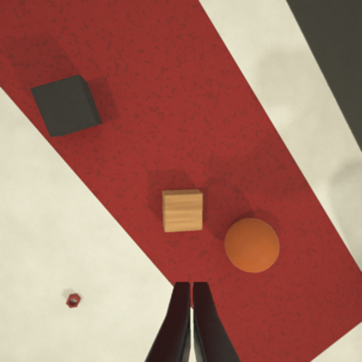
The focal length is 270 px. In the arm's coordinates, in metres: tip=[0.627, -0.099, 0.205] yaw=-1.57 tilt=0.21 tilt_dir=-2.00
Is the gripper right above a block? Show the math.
Block: at (182, 210)
Where the gripper would land: (160, 202)
Offset right in the picture ≈ 0.020 m
Offset up in the picture ≈ -0.003 m
Picture right, in the arm's axes = (cos(yaw), sin(yaw)) = (cos(-1.57), sin(-1.57)) = (0.001, -1.000)
Picture up, in the arm's axes = (-sin(yaw), cos(yaw)) = (1.000, 0.001)
Move = offset right × picture right + offset up × picture up = 0.020 × (0.001, -1.000) + (-0.003) × (1.000, 0.001) = (-0.003, -0.020) m
Target = tip + move = (0.627, -0.099) + (-0.003, -0.020) = (0.624, -0.119) m
Length of the move = √((-0.003)² + (-0.020)²) = 0.02022 m
Lined up (within 0.02 m)? 0.02022 ≥ 0.02, so no
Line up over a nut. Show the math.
Nut: at (73, 304)
Where the gripper would land: (160, 202)
Offset right in the picture ≈ -0.100 m
Offset up in the picture ≈ -0.108 m
Picture right, in the arm's axes = (cos(yaw), sin(yaw)) = (cos(-1.57), sin(-1.57)) = (0.001, -1.000)
Picture up, in the arm's axes = (-sin(yaw), cos(yaw)) = (1.000, 0.001)
Move = offset right × picture right + offset up × picture up = -0.100 × (0.001, -1.000) + (-0.108) × (1.000, 0.001) = (-0.108, 0.100) m
Target = tip + move = (0.627, -0.099) + (-0.108, 0.100) = (0.519, 0.001) m
Length of the move = √((-0.108)² + 0.100²) = 0.147 m
Lined up already (within 0.02 m)? 0.147 ≥ 0.02, so no
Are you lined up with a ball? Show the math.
Ball: at (251, 245)
Where the gripper would land: (160, 202)
Offset right in the picture ≈ 0.083 m
Offset up in the picture ≈ -0.034 m
Picture right, in the arm's axes = (cos(yaw), sin(yaw)) = (cos(-1.57), sin(-1.57)) = (0.001, -1.000)
Picture up, in the arm's axes = (-sin(yaw), cos(yaw)) = (1.000, 0.001)
Move = offset right × picture right + offset up × picture up = 0.083 × (0.001, -1.000) + (-0.034) × (1.000, 0.001) = (-0.034, -0.083) m
Target = tip + move = (0.627, -0.099) + (-0.034, -0.083) = (0.593, -0.182) m
Length of the move = √((-0.034)² + (-0.083)²) = 0.090 m
Lined up (within 0.02 m)? 0.090 ≥ 0.02, so no
